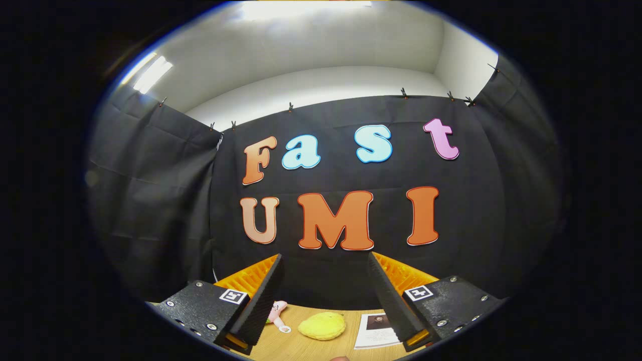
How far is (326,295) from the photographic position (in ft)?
2.215

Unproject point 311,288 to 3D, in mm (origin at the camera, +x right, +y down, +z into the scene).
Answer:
(-72, 611, 712)

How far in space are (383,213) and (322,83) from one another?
1.367m

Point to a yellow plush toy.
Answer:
[322, 325]

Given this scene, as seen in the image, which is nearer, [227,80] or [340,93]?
[340,93]

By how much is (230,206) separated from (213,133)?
93.6 cm

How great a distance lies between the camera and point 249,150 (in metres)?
1.178

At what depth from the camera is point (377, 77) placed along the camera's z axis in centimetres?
112.3

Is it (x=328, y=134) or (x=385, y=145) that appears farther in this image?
(x=328, y=134)

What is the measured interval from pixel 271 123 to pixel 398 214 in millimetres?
1197

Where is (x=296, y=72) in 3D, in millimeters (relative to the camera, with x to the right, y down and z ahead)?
(-332, -1488, 1417)

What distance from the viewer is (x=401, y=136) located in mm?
844

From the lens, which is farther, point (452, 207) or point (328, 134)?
point (328, 134)

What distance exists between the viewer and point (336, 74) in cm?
124.7

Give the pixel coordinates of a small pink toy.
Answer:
(277, 313)

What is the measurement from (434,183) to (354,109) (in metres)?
0.753

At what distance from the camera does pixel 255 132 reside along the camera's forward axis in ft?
4.057

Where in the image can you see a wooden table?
(301, 345)

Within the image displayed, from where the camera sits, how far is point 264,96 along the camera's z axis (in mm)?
1396

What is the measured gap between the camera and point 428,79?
101.0cm
